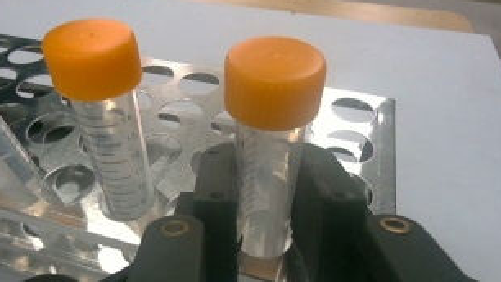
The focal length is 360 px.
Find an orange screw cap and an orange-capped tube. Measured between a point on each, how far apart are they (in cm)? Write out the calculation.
Orange screw cap: at (90, 45), depth ≈ 7.8 cm
Orange-capped tube: at (274, 64), depth ≈ 6.2 cm
Difference across the image ≈ 4.0 cm
Depth difference = 7.8 - 6.2 = 1.6 cm
Straight-line distance = √(difference across the image² + depth difference²) = √(4.0² + 1.6²) = 4.3 cm
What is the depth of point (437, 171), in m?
0.230
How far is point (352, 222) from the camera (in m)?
0.076
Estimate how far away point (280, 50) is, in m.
0.065
